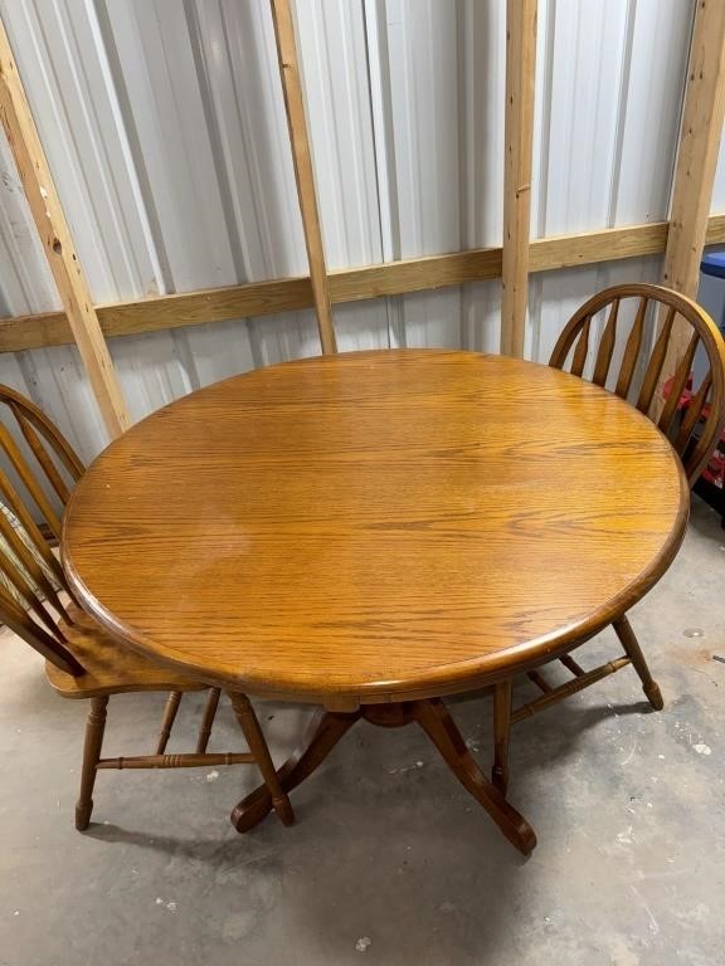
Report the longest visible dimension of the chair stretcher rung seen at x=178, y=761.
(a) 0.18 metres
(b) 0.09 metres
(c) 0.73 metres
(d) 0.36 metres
(d) 0.36 metres
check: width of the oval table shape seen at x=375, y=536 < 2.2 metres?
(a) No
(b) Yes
(b) Yes
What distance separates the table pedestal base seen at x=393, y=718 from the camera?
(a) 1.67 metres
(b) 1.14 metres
(a) 1.67 metres
